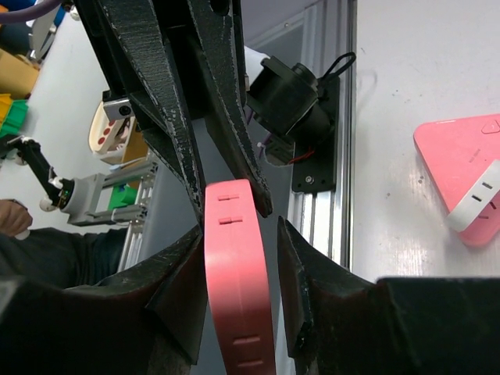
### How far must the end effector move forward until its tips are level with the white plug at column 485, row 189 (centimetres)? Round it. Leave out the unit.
7

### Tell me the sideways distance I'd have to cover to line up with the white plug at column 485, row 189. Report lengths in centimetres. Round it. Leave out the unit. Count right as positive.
19

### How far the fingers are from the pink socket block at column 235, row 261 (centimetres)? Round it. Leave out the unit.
6

